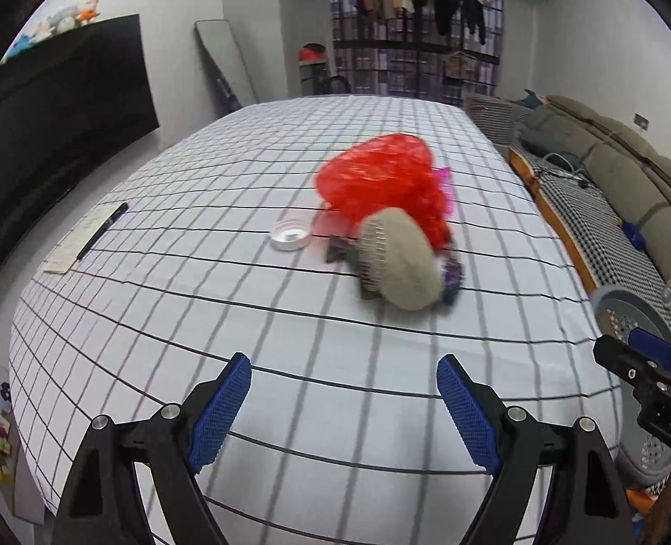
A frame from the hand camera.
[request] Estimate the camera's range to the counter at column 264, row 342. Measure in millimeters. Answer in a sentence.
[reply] The distance from the camera to the counter at column 264, row 342 is 180 millimeters.
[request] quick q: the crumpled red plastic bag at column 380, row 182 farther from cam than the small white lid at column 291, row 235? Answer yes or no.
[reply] No
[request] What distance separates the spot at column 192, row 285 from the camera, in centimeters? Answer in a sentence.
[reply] The distance between the lens and the spot at column 192, row 285 is 22.5 centimeters.
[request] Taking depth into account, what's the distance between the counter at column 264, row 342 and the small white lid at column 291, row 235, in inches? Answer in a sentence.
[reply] The estimated distance from the small white lid at column 291, row 235 to the counter at column 264, row 342 is 4.6 inches.
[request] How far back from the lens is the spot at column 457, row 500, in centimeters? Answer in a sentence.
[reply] The distance between the lens and the spot at column 457, row 500 is 9.7 centimeters.
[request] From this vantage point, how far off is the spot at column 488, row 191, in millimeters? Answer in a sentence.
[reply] The distance between the lens and the spot at column 488, row 191 is 316 millimeters.
